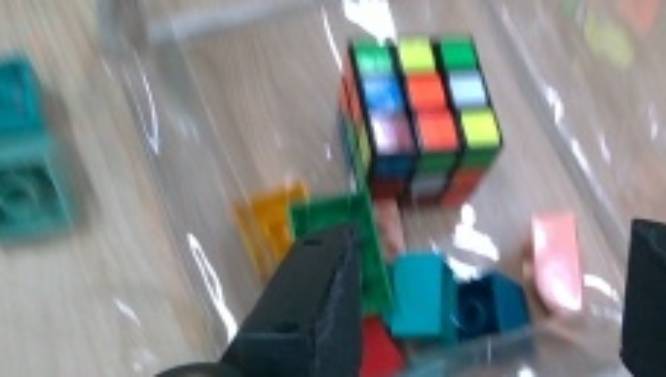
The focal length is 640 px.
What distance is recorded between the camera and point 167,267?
281 millimetres

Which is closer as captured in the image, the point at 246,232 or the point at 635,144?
the point at 246,232

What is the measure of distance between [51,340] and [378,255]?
0.13 meters

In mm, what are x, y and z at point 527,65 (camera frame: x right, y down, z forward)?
(107, -68, 342)

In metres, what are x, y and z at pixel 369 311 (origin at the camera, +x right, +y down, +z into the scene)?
(0.014, 0.047, 0.244)

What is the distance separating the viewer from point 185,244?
287mm

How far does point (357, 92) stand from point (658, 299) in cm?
18.5

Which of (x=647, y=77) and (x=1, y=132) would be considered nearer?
(x=1, y=132)

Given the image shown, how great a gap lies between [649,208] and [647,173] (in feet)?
0.07

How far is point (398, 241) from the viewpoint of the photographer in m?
0.28

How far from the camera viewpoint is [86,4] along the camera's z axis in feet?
1.11

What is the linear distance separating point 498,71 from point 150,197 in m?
0.19

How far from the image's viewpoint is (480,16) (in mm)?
354

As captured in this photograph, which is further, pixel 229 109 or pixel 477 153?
pixel 229 109

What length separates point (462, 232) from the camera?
297 millimetres

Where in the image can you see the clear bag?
(600, 106)

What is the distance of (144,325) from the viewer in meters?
0.27

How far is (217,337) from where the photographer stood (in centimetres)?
27.0
